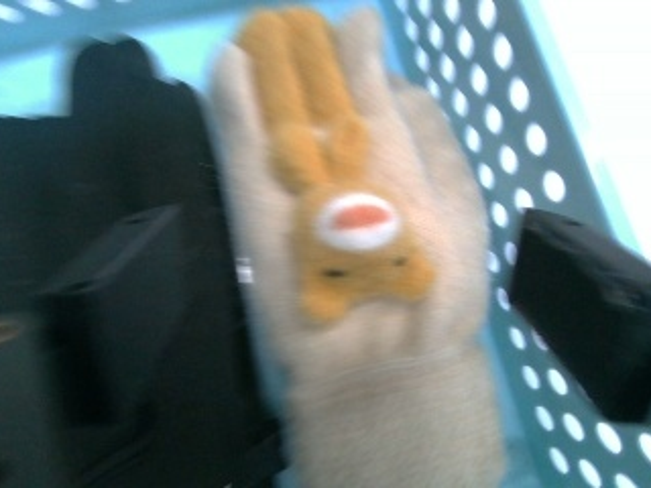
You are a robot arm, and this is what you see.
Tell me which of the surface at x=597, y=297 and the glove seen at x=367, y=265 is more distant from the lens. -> glove seen at x=367, y=265
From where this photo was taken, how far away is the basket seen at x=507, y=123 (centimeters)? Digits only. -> 15
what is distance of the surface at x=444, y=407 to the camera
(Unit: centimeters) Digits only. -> 14
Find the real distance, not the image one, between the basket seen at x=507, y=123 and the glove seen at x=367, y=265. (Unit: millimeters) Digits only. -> 67
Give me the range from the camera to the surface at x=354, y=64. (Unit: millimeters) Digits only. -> 166
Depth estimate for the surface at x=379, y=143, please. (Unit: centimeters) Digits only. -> 15
